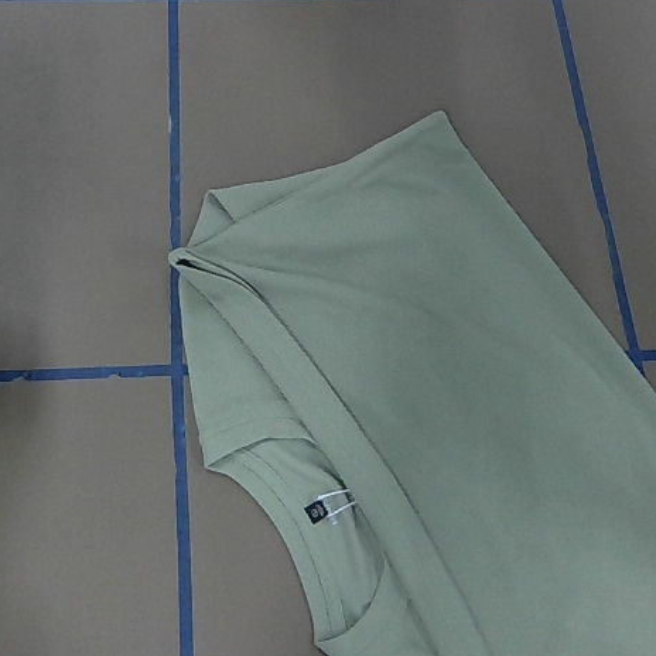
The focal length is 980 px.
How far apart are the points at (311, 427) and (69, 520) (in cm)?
20.8
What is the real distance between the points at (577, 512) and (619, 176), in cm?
33.0
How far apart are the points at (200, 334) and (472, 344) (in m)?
0.236
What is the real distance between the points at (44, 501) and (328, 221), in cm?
34.0
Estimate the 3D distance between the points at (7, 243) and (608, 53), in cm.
63.1
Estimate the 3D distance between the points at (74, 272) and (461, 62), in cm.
43.7
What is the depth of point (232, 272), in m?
0.851
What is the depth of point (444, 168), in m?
0.917
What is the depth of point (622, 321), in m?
0.878
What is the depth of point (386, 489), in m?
0.788
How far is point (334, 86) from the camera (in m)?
0.965
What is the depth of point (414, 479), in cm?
79.9
